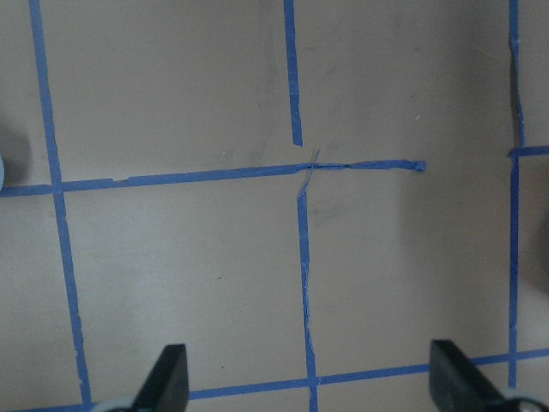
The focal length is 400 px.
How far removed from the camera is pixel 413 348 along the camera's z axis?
0.457m

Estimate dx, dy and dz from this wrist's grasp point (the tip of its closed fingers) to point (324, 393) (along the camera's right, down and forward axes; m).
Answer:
(0.044, 0.155, 0.295)

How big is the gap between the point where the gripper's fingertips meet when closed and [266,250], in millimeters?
267

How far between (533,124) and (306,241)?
27.8 cm

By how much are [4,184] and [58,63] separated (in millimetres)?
131

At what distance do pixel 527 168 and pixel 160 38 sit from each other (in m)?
0.412

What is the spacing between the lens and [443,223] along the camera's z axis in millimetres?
439

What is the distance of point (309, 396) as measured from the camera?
17.87 inches

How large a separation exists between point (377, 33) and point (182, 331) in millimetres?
374

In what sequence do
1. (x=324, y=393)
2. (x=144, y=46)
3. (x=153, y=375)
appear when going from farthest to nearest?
(x=324, y=393)
(x=144, y=46)
(x=153, y=375)

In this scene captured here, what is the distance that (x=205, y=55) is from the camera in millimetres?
394

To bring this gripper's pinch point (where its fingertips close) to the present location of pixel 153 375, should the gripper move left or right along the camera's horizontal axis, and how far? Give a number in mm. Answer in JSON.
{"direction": "left", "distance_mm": 49}

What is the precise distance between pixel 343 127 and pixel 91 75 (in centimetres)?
25.6

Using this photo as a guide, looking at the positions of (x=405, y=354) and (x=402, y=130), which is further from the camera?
(x=405, y=354)

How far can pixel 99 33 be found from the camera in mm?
382

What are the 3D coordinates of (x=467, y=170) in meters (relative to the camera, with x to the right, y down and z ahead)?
(0.209, -0.040, 0.433)

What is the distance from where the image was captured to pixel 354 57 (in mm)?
406

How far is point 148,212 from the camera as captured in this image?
0.409 metres

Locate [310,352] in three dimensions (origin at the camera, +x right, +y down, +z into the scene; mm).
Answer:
(39, 163, 446)

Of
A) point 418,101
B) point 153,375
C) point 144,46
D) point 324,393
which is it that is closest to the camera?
point 153,375

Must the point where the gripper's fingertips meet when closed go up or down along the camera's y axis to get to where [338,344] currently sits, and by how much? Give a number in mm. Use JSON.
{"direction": "down", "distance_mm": 97}

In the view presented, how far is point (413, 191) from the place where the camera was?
0.431m

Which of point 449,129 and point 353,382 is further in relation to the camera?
point 353,382

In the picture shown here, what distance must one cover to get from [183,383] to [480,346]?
1.431 feet

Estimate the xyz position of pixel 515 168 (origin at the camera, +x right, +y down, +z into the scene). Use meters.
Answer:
(0.264, -0.043, 0.438)

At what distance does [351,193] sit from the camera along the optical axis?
42.6cm

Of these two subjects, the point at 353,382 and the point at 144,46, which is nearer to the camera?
the point at 144,46
